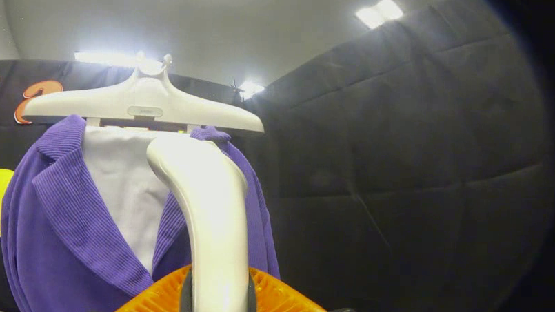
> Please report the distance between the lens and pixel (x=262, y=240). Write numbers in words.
Twenty-seven centimetres.
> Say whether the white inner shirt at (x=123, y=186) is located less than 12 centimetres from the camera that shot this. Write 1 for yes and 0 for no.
0
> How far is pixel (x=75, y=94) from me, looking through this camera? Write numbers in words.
Twenty centimetres.
